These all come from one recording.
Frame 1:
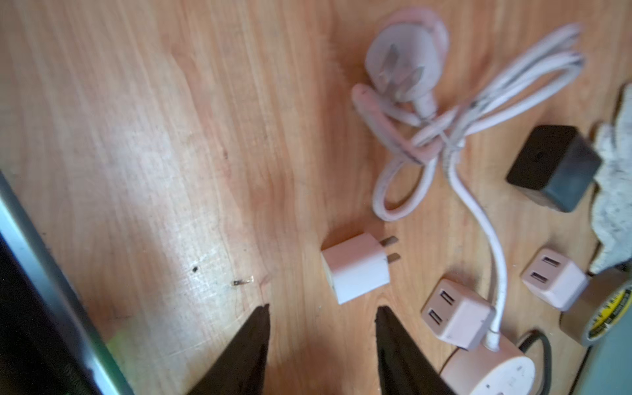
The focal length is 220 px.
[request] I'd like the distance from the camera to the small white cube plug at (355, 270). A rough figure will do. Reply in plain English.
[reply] The distance between the camera and the small white cube plug at (355, 270) comes out to 13 cm.
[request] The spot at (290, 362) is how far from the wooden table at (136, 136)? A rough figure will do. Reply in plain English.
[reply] The wooden table at (136, 136) and the spot at (290, 362) sit about 17 cm from each other.
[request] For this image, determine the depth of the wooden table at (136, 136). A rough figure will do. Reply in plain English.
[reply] The wooden table at (136, 136) has a depth from the camera of 10 cm.
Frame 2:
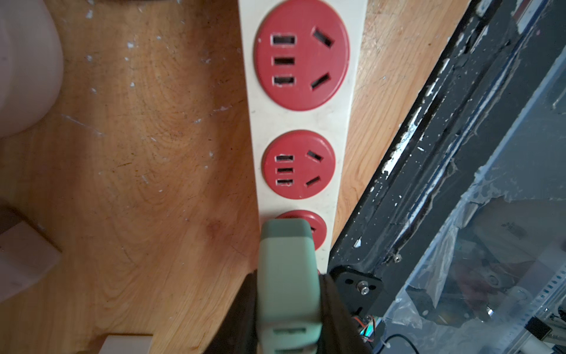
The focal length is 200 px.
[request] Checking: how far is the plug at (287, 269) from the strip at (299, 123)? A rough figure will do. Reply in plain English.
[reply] The Euclidean distance from the plug at (287, 269) to the strip at (299, 123) measures 6 cm.
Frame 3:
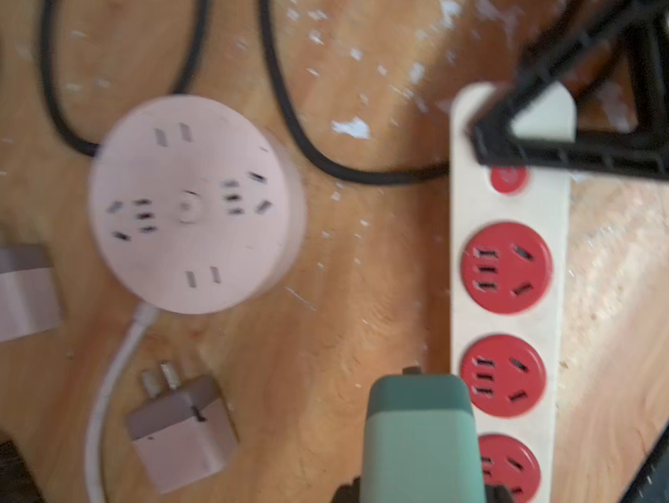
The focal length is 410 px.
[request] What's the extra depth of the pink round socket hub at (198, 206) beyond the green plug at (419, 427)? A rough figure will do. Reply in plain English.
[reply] The camera's distance to the pink round socket hub at (198, 206) is greater than its distance to the green plug at (419, 427) by 13 cm.
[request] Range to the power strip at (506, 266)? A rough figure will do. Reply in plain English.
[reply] Judging by eye, the power strip at (506, 266) is 15 cm from the camera.
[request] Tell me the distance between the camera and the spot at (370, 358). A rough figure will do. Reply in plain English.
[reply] The camera sees the spot at (370, 358) at a depth of 23 cm.
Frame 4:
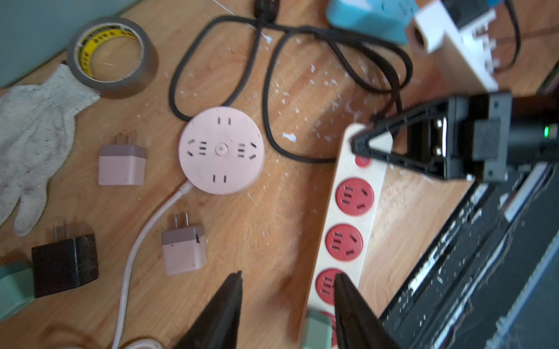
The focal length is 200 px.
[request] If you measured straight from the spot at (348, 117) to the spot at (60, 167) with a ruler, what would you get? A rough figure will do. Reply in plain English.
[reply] Taking depth into account, the spot at (348, 117) and the spot at (60, 167) are 37 cm apart.
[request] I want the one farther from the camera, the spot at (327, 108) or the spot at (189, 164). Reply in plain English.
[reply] Measured from the camera, the farther of the spot at (327, 108) and the spot at (189, 164) is the spot at (327, 108).
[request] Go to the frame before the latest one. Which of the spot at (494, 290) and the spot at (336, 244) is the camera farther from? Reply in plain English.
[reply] Of the spot at (494, 290) and the spot at (336, 244), the camera is farther from the spot at (336, 244).
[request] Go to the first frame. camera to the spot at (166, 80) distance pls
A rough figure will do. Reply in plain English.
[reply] In camera coordinates, the spot at (166, 80) has a depth of 10 cm.
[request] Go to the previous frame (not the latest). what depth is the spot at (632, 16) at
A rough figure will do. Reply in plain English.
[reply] The range from the camera to the spot at (632, 16) is 11 cm.
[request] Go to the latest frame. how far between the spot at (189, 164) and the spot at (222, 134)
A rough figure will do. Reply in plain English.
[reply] A string stretched from the spot at (189, 164) to the spot at (222, 134) would measure 5 cm.
